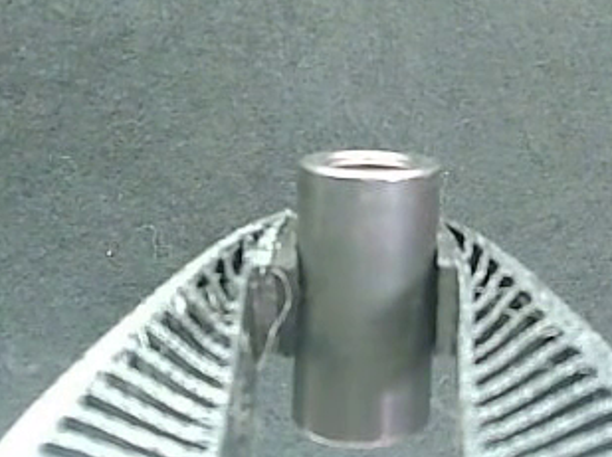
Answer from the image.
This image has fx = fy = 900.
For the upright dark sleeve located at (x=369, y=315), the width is 0.019 meters.
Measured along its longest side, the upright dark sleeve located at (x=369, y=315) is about 0.040 meters.
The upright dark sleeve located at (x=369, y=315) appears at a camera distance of 0.120 meters.
